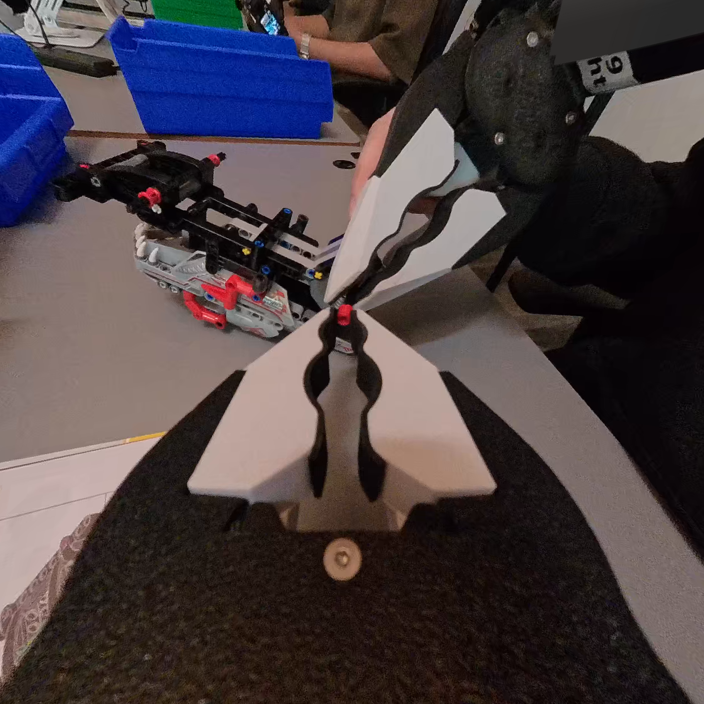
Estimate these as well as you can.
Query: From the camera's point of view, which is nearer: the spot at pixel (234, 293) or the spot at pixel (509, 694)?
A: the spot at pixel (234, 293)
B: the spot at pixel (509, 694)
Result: B
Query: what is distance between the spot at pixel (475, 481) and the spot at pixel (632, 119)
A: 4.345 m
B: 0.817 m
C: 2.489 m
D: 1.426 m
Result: C
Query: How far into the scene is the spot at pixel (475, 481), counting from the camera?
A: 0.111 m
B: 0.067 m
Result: B
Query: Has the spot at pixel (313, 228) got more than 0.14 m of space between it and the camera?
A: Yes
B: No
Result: A
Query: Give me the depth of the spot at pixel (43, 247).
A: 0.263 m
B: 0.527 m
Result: A
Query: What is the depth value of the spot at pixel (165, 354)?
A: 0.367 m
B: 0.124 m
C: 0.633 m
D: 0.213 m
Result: D
